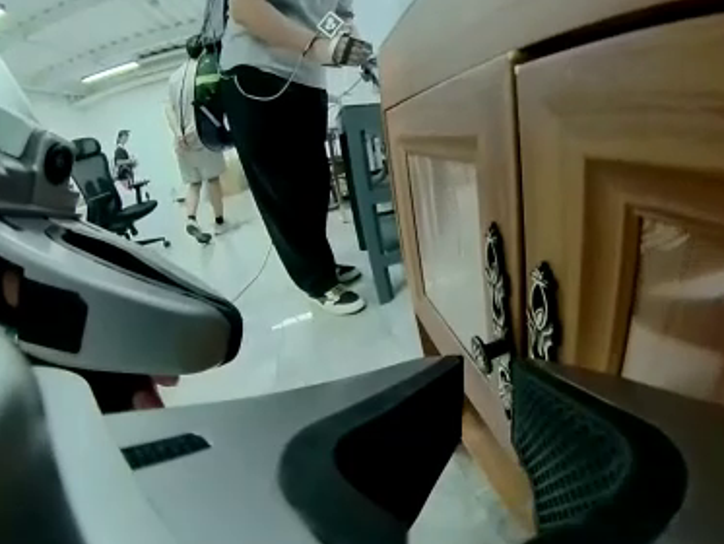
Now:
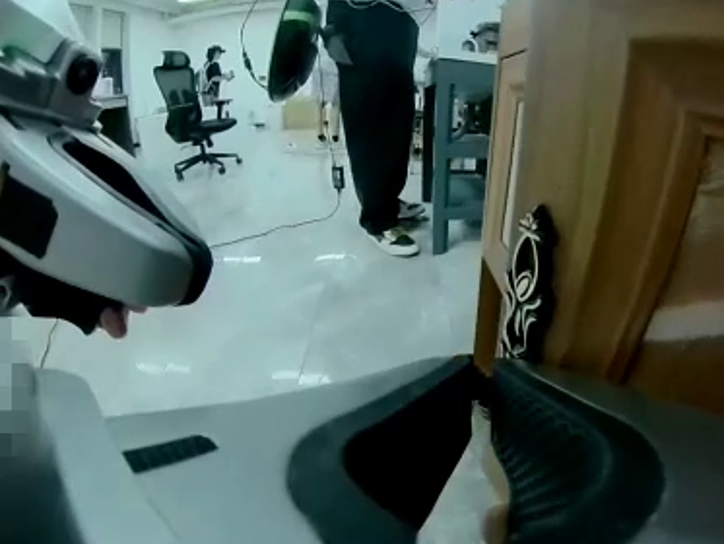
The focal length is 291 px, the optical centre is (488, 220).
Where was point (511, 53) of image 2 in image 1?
[393, 104]
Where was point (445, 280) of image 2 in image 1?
[396, 329]
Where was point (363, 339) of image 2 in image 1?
hidden
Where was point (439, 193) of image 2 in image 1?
[372, 240]
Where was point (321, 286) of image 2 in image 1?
[273, 365]
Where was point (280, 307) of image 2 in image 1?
[237, 397]
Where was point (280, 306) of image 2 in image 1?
[236, 395]
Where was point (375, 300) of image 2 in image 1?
[331, 367]
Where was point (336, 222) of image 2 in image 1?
[276, 292]
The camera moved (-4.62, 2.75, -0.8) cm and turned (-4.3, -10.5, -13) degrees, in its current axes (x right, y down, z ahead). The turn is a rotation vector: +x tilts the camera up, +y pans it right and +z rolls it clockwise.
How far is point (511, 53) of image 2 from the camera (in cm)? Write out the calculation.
In image 1: (393, 104)
Lens distortion: too large to triangulate
Depth ~ 31.1 cm
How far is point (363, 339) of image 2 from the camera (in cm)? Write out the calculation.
In image 1: hidden, so can't triangulate
Depth ~ 76.0 cm
